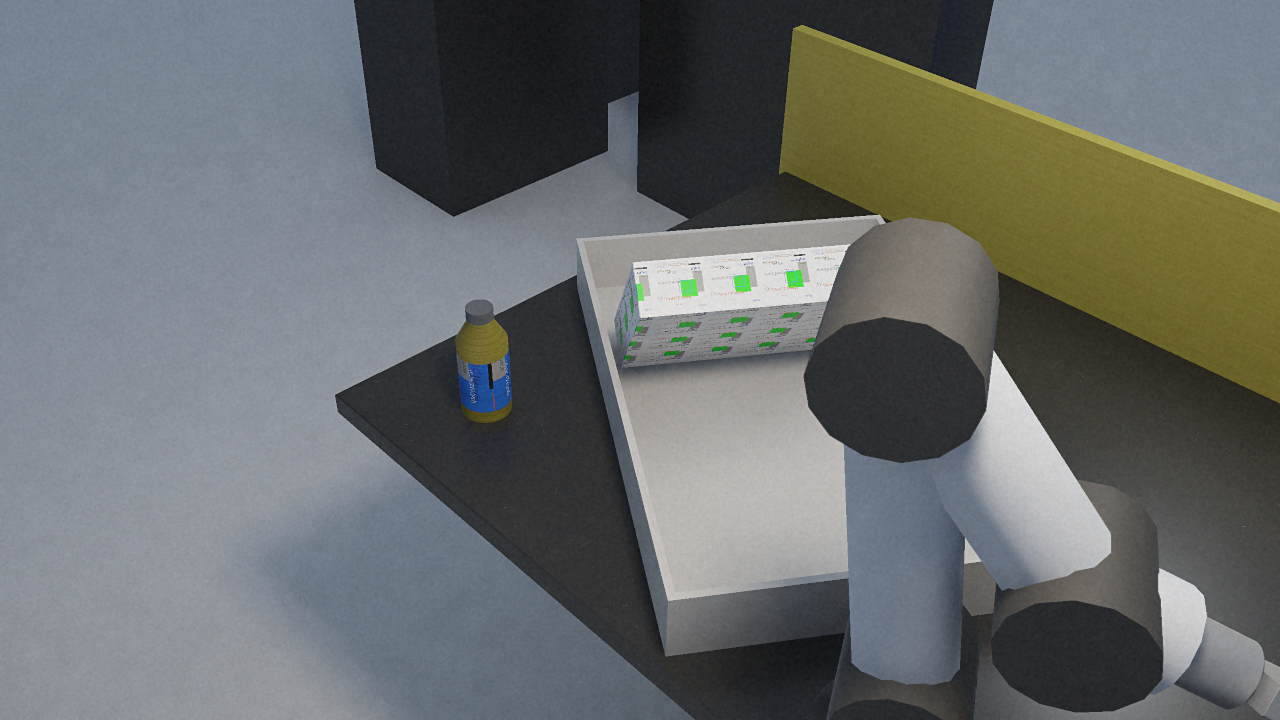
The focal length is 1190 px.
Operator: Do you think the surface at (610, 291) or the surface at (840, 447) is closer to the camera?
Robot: the surface at (840, 447)
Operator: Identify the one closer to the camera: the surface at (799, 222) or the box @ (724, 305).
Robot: the box @ (724, 305)
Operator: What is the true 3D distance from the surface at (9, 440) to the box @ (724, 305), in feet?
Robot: roughly 5.7 feet
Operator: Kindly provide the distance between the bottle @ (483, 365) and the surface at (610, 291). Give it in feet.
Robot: roughly 1.0 feet
